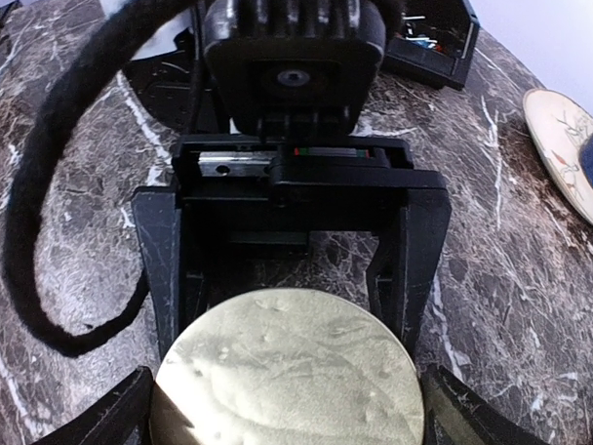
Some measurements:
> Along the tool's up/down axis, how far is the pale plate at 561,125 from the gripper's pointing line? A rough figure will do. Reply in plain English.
Nudge it 6 centimeters up.
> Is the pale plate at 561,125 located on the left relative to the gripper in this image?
no
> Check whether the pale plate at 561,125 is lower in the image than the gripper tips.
No.
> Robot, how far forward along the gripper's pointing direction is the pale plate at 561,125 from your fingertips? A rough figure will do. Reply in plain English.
The pale plate at 561,125: 25 centimeters.
